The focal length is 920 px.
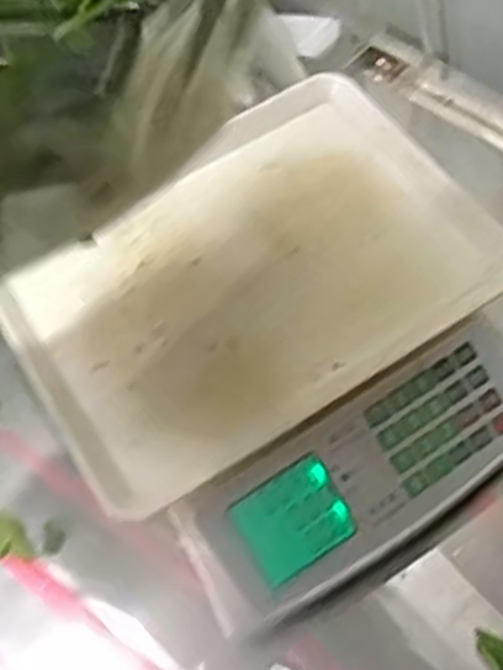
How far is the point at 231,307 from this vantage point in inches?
21.84

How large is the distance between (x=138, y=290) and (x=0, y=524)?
0.168 m

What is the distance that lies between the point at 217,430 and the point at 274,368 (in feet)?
0.160

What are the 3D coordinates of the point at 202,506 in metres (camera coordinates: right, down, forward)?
(-0.026, 0.093, 0.515)

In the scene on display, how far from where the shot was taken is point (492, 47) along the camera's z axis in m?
0.709

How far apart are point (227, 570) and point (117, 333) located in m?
0.149

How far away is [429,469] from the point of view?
546mm

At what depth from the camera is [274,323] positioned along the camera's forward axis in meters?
0.550

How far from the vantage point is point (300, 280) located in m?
0.560

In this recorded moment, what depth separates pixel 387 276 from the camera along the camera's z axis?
55.8cm

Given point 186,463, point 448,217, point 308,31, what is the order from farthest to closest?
point 308,31 > point 448,217 > point 186,463

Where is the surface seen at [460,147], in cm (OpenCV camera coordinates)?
(16.4, -14.7, 71.1)

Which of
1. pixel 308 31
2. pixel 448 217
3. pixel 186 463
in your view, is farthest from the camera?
pixel 308 31

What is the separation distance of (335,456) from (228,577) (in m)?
0.088

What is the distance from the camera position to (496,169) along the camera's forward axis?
0.697m

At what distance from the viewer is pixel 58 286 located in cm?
56.5

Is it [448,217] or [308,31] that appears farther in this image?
[308,31]

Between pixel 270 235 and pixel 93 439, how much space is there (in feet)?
0.546

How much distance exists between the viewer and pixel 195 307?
21.86 inches

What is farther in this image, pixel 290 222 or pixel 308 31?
pixel 308 31

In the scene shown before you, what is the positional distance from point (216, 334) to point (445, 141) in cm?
28.7

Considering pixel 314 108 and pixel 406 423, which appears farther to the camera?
pixel 314 108

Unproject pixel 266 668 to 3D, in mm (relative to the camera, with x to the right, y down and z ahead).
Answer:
(9, 184, 531)
